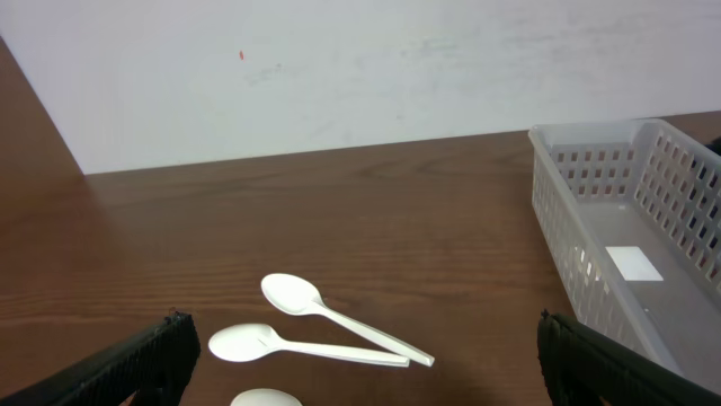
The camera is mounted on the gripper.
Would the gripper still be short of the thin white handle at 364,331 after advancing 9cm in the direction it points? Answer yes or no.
Yes.

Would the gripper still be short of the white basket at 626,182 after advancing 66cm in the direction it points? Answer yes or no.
No.

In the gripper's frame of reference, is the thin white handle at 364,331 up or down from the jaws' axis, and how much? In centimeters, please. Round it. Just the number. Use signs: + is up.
-15

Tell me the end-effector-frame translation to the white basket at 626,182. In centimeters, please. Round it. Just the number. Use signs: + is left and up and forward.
(-28, -8, 28)

